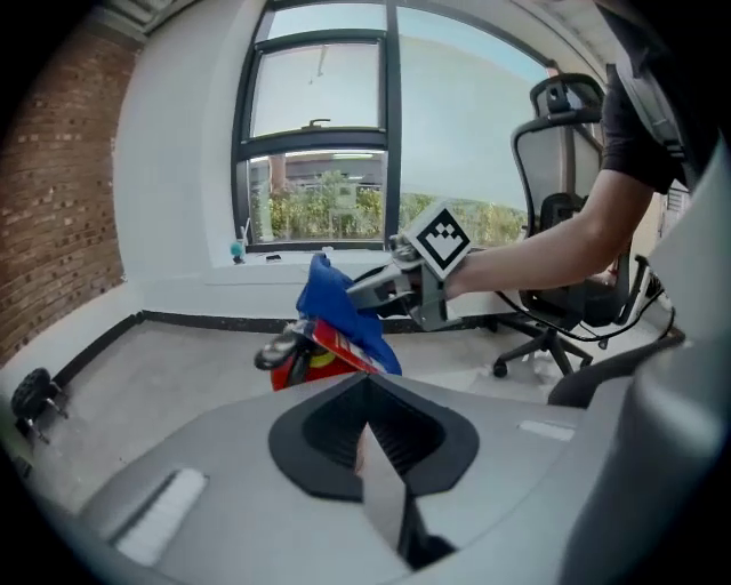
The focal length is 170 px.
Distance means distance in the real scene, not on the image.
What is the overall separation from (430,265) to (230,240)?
1102 mm

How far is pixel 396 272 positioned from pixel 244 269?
800 millimetres

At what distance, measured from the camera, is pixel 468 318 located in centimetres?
88.5

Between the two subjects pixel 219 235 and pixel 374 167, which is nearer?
pixel 219 235

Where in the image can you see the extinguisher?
[312,352]

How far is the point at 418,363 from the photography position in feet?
2.29

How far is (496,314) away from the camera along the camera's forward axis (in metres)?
0.89

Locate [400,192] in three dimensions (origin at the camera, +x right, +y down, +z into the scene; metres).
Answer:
(0.205, -0.526, 0.861)

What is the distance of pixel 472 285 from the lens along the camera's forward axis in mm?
210

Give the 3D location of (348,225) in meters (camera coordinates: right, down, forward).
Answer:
(-0.085, -0.390, 1.027)

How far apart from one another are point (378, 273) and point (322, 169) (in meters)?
0.98

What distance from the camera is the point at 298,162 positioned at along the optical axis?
0.87m

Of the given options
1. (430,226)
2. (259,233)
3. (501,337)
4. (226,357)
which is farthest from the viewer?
(259,233)

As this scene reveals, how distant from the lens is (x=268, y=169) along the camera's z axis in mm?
868

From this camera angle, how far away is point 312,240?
1.02 m

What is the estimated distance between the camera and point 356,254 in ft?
2.97

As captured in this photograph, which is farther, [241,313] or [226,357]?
[241,313]

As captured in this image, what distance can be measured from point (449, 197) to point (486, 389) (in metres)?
1.06
